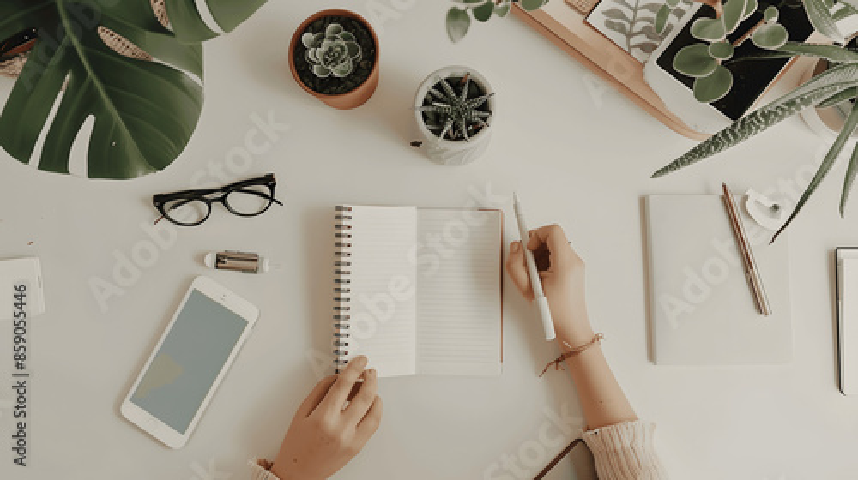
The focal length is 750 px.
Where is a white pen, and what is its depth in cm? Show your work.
Position in the image: (534, 271)
Edge pixels: (513, 192), (551, 338)
Size in pixels = √((551 - 513)² + (338 - 192)²) = 151 px
Real size ≈ 13.6 cm
Distance from the camera = focal length × real size / size in pixels = 750 × 13.6 / 151 = 67.5 cm
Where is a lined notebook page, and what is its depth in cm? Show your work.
Position in the image: (383, 288)
Edge pixels: (381, 208), (385, 376)
Size in pixels = √((385 - 381)² + (376 - 208)²) = 168 px
Real size ≈ 15.8 cm
Distance from the camera = focal length × real size / size in pixels = 750 × 15.8 / 168 = 70.5 cm
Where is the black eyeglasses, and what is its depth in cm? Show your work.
Position in the image: (227, 196)
Edge pixels: (158, 210), (273, 192)
Size in pixels = √((273 - 158)² + (210 - 192)²) = 116 px
Real size ≈ 11.1 cm
Distance from the camera = focal length × real size / size in pixels = 750 × 11.1 / 116 = 71.8 cm
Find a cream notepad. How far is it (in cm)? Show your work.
Position in the image: (419, 290)
Edge pixels: (337, 208), (500, 372)
Size in pixels = √((500 - 337)² + (372 - 208)²) = 231 px
Real size ≈ 21.9 cm
Distance from the camera = focal length × real size / size in pixels = 750 × 21.9 / 231 = 71.1 cm
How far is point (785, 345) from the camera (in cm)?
70.5
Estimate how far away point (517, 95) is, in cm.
72.6
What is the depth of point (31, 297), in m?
0.716
